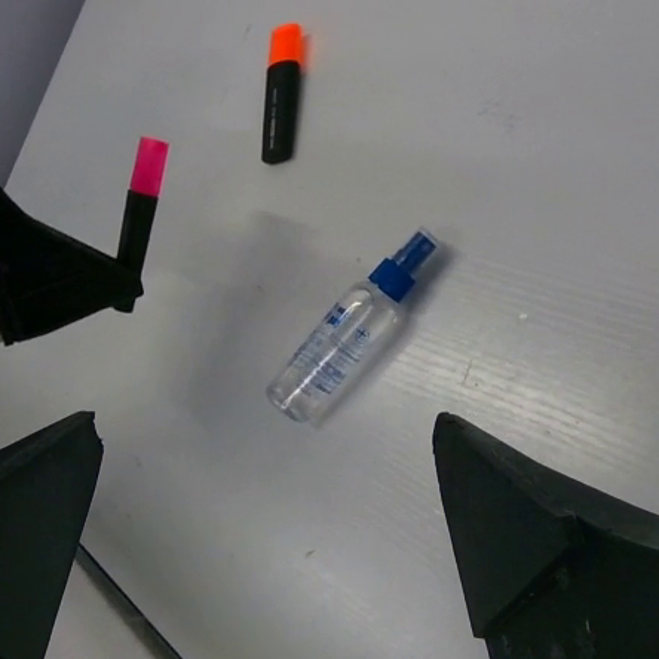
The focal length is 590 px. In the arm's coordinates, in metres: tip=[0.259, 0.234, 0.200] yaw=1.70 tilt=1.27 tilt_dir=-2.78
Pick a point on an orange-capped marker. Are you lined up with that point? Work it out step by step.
Orange-capped marker: at (281, 91)
Where the gripper would land if lowered straight down: (492, 484)
Gap right in the picture ≈ -0.112 m
Gap up in the picture ≈ 0.279 m
Picture right, in the arm's axes = (cos(yaw), sin(yaw)) = (cos(1.70), sin(1.70)) = (-0.129, 0.992)
Picture up, in the arm's axes = (-sin(yaw), cos(yaw)) = (-0.992, -0.129)
Move = gap right · picture right + gap up · picture up = -0.112 · (-0.129, 0.992) + 0.279 · (-0.992, -0.129) = (-0.262, -0.147) m
Target = tip + move = (0.259, 0.234) + (-0.262, -0.147) = (-0.003, 0.087) m
Length of the move = √((-0.262)² + (-0.147)²) = 0.300 m
Lined up (within 0.02 m)? 0.300 ≥ 0.02, so no
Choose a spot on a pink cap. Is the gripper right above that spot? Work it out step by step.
Pink cap: at (143, 190)
Where the gripper would land if lowered straight down: (492, 484)
Gap right in the picture ≈ -0.147 m
Gap up in the picture ≈ 0.164 m
Picture right, in the arm's axes = (cos(yaw), sin(yaw)) = (cos(1.70), sin(1.70)) = (-0.129, 0.992)
Picture up, in the arm's axes = (-sin(yaw), cos(yaw)) = (-0.992, -0.129)
Move = gap right · picture right + gap up · picture up = -0.147 · (-0.129, 0.992) + 0.164 · (-0.992, -0.129) = (-0.144, -0.167) m
Target = tip + move = (0.259, 0.234) + (-0.144, -0.167) = (0.115, 0.067) m
Length of the move = √((-0.144)² + (-0.167)²) = 0.221 m
Lined up (within 0.02 m)? 0.221 ≥ 0.02, so no
